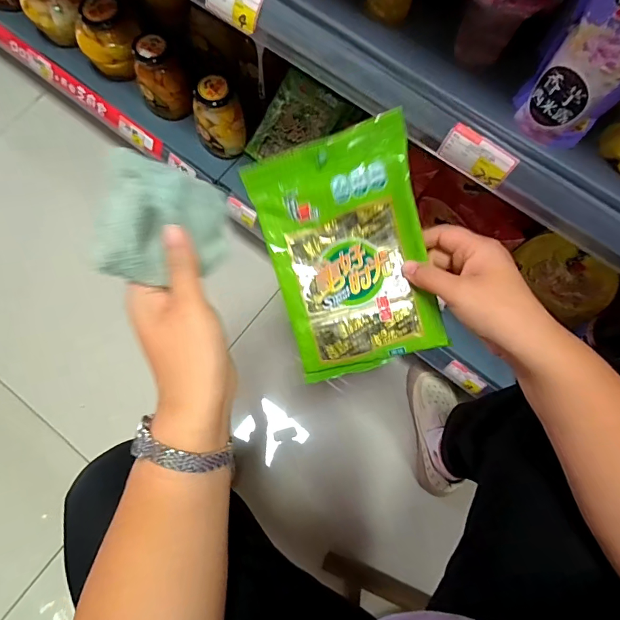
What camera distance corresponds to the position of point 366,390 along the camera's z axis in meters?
0.90

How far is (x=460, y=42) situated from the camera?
0.43m

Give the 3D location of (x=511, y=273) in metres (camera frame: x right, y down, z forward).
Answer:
(0.155, -0.026, 0.335)

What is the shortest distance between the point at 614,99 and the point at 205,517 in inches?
18.24

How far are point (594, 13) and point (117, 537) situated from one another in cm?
51.3

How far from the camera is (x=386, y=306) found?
381 millimetres

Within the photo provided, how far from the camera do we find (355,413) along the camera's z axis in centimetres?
88.6

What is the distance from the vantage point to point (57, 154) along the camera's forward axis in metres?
1.00

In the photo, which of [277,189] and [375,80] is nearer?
[277,189]

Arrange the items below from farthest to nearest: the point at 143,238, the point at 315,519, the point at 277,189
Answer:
1. the point at 315,519
2. the point at 277,189
3. the point at 143,238

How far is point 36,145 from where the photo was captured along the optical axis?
3.280 feet

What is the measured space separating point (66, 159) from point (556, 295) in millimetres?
1107

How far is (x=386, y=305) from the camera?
0.38 meters

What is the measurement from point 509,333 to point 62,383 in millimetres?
881

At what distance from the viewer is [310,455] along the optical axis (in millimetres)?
850

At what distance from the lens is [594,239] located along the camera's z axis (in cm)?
43.1

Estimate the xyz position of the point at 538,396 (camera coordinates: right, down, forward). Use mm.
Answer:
(180, 71, 338)

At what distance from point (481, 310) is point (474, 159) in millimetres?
193

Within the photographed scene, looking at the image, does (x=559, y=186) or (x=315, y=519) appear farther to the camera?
(x=315, y=519)

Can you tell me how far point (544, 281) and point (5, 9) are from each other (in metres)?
1.20

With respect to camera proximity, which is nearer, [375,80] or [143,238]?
[143,238]

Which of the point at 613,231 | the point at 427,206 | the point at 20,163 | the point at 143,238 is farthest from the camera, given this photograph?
the point at 20,163

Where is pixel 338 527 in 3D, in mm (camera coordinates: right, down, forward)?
(54, 443, 813)
